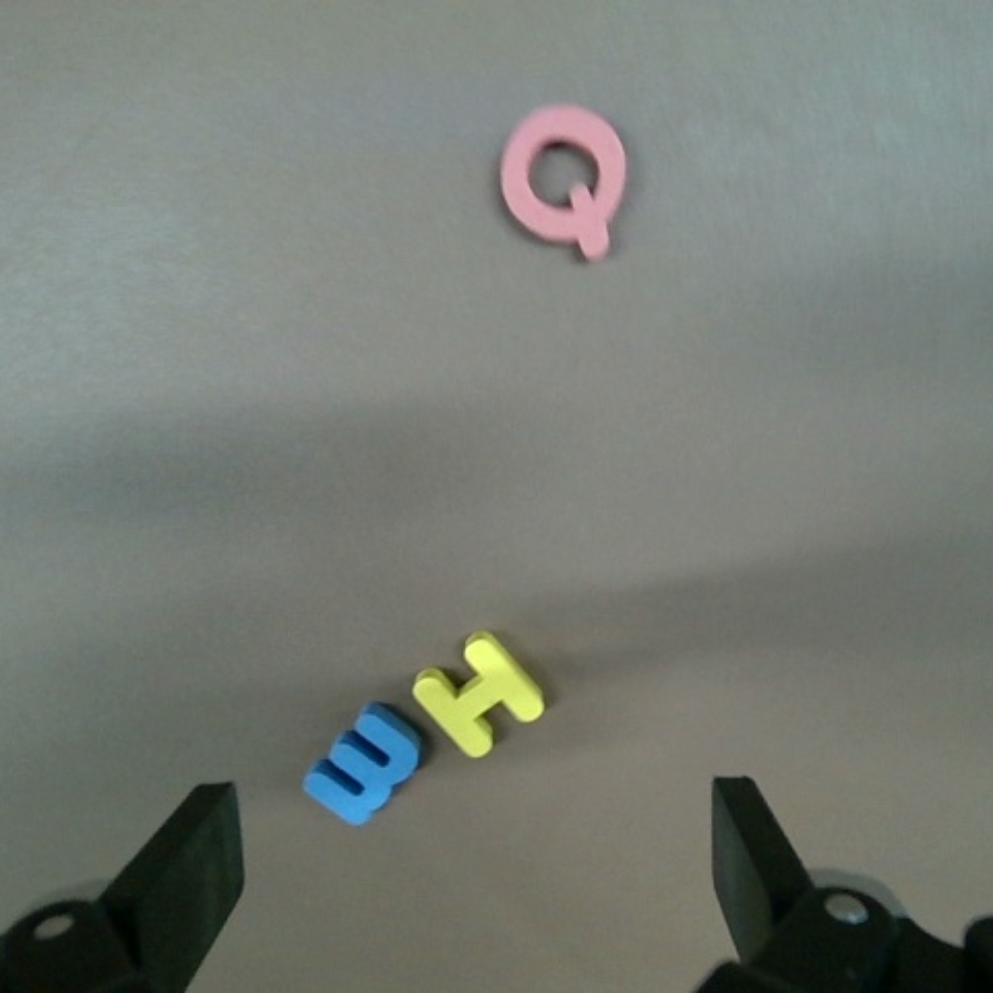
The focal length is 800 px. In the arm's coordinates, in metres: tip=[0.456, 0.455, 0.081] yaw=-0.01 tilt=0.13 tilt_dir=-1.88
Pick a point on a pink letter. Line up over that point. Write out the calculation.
Pink letter: pixel (555, 125)
Where the gripper would land: (502, 627)
Gap right in the picture ≈ 0.018 m
Gap up in the picture ≈ 0.141 m
Picture right, in the arm's axes = (cos(yaw), sin(yaw)) = (cos(-0.01), sin(-0.01)) = (1.000, -0.010)
Picture up, in the arm's axes = (-sin(yaw), cos(yaw)) = (0.010, 1.000)
Move = gap right × picture right + gap up × picture up = 0.018 × (1.000, -0.010) + 0.141 × (0.010, 1.000) = (0.019, 0.141) m
Target = tip + move = (0.456, 0.455) + (0.019, 0.141) = (0.475, 0.596) m
Length of the move = √(0.019² + 0.141²) = 0.142 m
Lined up before the move (within 0.02 m)? 0.142 ≥ 0.02, so no
